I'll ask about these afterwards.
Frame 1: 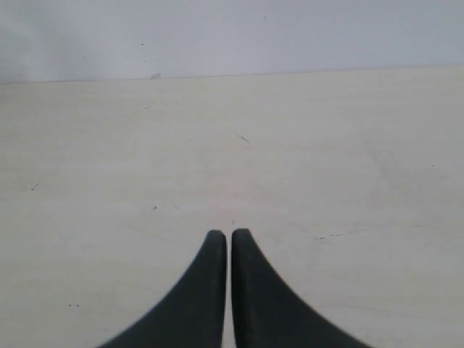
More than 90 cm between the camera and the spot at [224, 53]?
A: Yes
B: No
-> B
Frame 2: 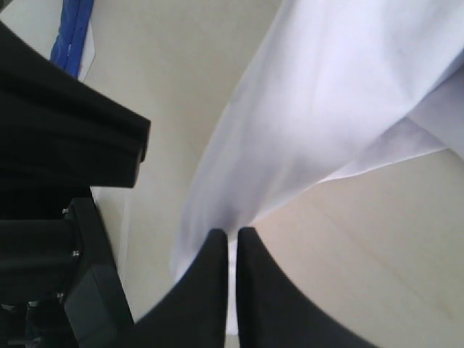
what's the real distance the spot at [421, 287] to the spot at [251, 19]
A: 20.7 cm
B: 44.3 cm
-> A
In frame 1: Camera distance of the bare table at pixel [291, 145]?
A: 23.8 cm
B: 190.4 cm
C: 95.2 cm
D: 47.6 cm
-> D
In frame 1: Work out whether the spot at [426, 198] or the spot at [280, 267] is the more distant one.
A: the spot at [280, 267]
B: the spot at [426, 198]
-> B
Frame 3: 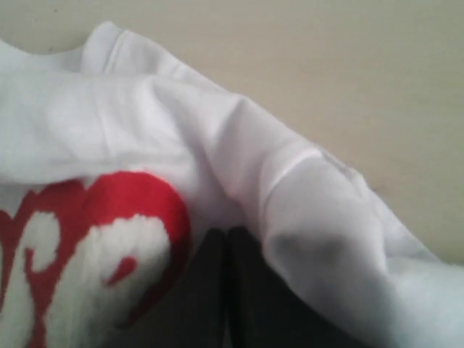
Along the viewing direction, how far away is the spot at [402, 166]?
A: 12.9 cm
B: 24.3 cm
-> A
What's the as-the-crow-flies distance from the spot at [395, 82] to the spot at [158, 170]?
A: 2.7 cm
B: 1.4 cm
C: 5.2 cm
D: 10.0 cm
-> D
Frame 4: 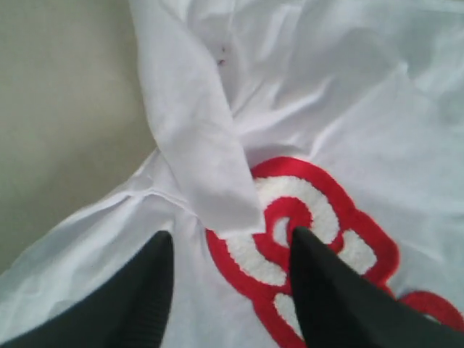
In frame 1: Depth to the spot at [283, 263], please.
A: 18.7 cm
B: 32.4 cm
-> B
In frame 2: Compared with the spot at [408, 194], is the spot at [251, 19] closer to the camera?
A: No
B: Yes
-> A
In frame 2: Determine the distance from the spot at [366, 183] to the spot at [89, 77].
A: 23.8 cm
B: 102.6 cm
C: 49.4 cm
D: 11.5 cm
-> C
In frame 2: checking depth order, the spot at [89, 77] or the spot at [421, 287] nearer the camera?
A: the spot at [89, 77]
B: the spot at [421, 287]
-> B
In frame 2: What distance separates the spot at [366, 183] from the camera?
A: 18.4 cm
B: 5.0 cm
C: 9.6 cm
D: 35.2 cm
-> A
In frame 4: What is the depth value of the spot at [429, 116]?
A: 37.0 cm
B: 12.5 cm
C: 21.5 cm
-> C
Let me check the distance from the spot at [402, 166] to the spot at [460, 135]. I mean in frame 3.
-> 2.3 cm.
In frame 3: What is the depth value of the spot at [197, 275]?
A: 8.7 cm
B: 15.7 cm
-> A
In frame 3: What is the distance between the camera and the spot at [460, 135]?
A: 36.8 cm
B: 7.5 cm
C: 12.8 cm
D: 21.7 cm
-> C
